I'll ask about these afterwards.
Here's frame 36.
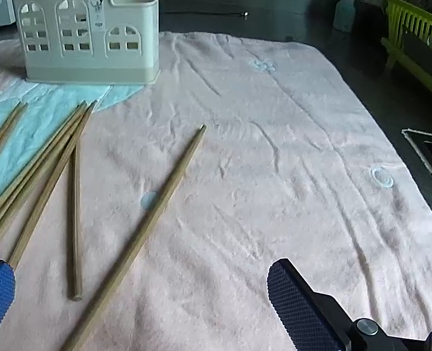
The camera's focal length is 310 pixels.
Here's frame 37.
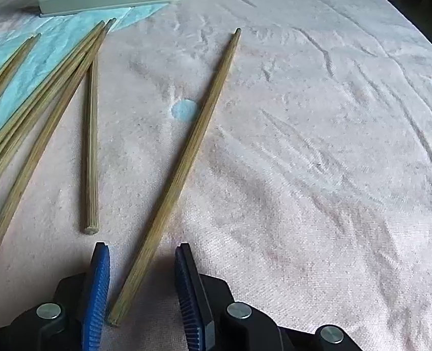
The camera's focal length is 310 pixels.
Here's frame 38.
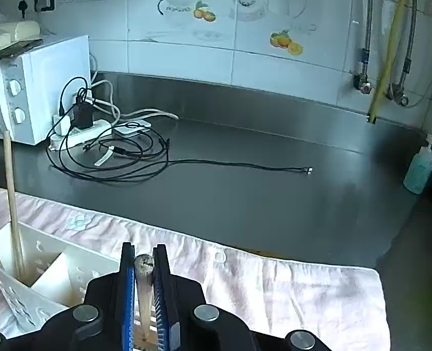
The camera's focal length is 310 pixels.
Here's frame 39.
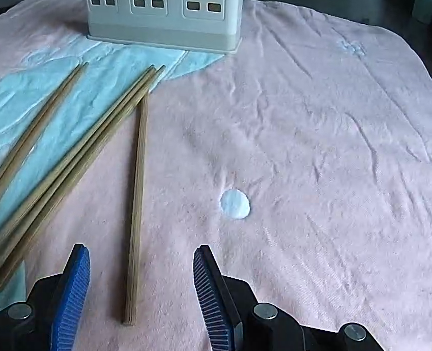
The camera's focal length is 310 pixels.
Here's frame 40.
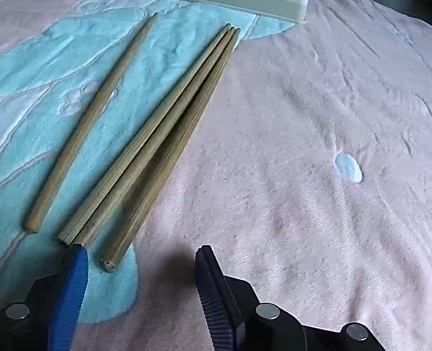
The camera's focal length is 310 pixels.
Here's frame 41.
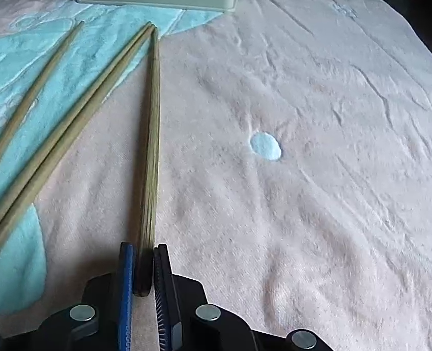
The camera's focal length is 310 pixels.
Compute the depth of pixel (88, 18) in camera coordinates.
From the lens, pixel (88, 18) is about 28.3 cm away.

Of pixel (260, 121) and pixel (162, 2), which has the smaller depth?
Between pixel (260, 121) and pixel (162, 2), the one more in the foreground is pixel (260, 121).

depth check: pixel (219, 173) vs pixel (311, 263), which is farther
Comparing pixel (219, 173) with pixel (311, 263), the object at greater depth is pixel (219, 173).

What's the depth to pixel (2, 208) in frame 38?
From the look of it, pixel (2, 208) in frame 38 is 47.5 cm from the camera.

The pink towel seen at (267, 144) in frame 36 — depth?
The estimated depth of the pink towel seen at (267, 144) in frame 36 from the camera is 30.6 cm.

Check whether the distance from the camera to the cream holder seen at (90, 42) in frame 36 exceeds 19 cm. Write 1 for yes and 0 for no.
1

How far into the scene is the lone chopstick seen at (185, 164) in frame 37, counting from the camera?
Relative to the camera, the lone chopstick seen at (185, 164) in frame 37 sits at a depth of 15.8 cm.

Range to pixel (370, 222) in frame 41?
The distance between the lens and pixel (370, 222) in frame 41 is 15.6 cm.

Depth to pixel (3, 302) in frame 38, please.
The distance between the camera and pixel (3, 302) in frame 38 comes out to 32.3 cm.

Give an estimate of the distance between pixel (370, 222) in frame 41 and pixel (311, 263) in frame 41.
Measured point to point, pixel (370, 222) in frame 41 and pixel (311, 263) in frame 41 are 4.6 cm apart.

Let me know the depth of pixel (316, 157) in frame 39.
The image puts pixel (316, 157) in frame 39 at a depth of 22.8 cm.

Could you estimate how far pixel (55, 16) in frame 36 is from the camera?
From where the picture was taken, pixel (55, 16) in frame 36 is about 31.3 cm away.

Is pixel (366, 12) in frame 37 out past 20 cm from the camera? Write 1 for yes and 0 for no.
1

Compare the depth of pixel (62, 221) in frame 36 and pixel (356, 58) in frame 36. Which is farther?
Ranking pixel (62, 221) in frame 36 and pixel (356, 58) in frame 36 by depth, the farther comes out as pixel (356, 58) in frame 36.

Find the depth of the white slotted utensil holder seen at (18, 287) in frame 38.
The distance between the lens and the white slotted utensil holder seen at (18, 287) in frame 38 is 21.9 cm.

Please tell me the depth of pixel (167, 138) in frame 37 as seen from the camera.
Pixel (167, 138) in frame 37 appears at a camera distance of 17.3 cm.

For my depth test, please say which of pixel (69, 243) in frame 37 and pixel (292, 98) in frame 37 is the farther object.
Out of pixel (69, 243) in frame 37 and pixel (292, 98) in frame 37, the one further from the camera is pixel (292, 98) in frame 37.

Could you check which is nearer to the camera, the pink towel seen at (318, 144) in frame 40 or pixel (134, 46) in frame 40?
Between the pink towel seen at (318, 144) in frame 40 and pixel (134, 46) in frame 40, the one more in the foreground is the pink towel seen at (318, 144) in frame 40.

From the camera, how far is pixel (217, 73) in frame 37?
The estimated depth of pixel (217, 73) in frame 37 from the camera is 21.2 cm.

